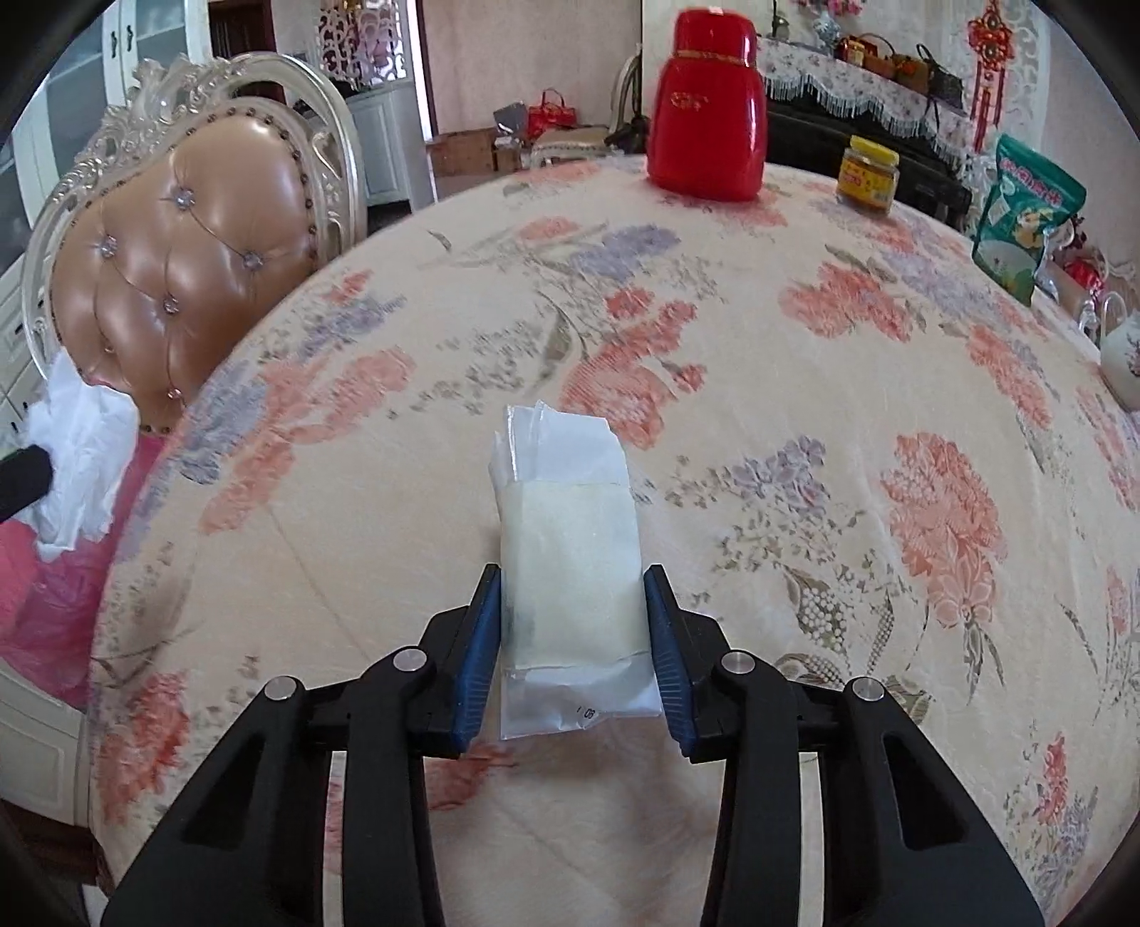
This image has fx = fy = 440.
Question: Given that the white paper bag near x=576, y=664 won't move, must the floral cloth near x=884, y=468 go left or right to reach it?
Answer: Left.

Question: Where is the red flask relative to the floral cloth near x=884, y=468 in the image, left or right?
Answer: Left.

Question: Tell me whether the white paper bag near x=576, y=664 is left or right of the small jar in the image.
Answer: Left.

